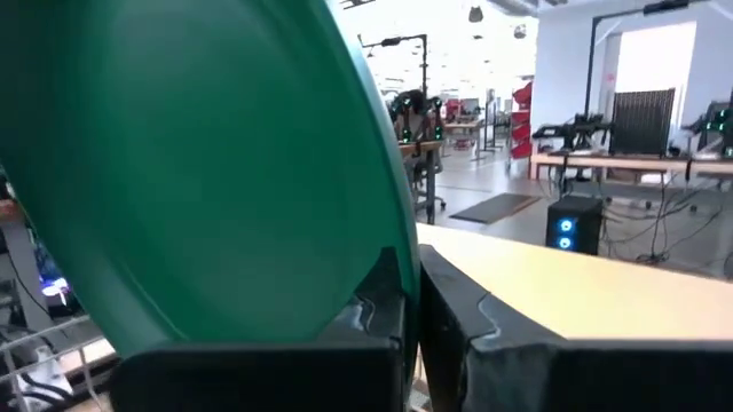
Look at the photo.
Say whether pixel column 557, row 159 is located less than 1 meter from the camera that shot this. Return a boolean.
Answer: false
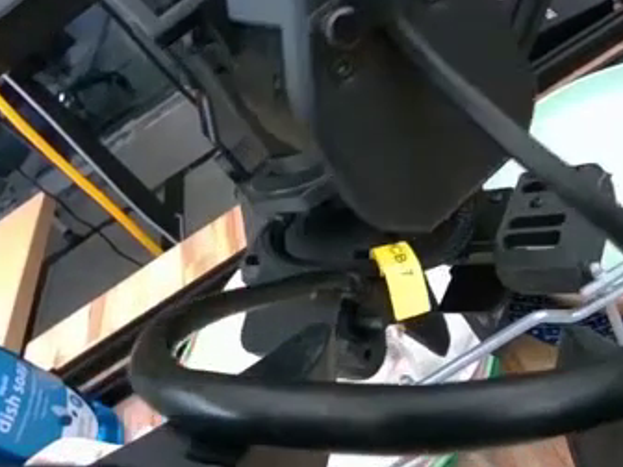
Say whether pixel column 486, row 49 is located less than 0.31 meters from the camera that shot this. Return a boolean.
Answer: true
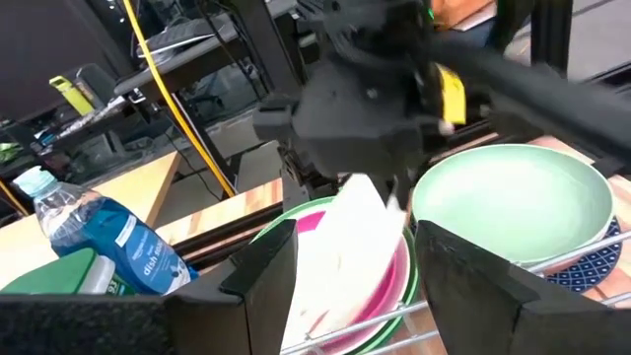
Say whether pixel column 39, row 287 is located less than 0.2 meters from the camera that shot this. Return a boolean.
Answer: false
